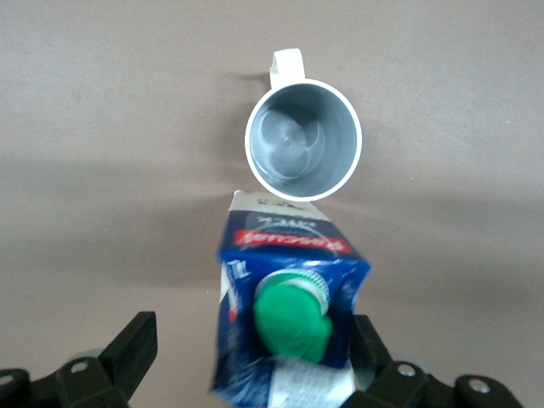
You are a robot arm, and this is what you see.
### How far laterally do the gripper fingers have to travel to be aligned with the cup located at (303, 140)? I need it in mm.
I'd say 38 millimetres to the right.

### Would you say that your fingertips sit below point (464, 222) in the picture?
Yes.

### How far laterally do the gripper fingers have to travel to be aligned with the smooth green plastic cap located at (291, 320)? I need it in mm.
I'd say 18 millimetres to the right.

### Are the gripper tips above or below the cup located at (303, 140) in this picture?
The gripper tips appear below the cup located at (303, 140) in the picture.

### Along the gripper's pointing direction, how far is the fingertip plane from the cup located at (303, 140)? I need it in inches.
Approximately 6.5 inches.

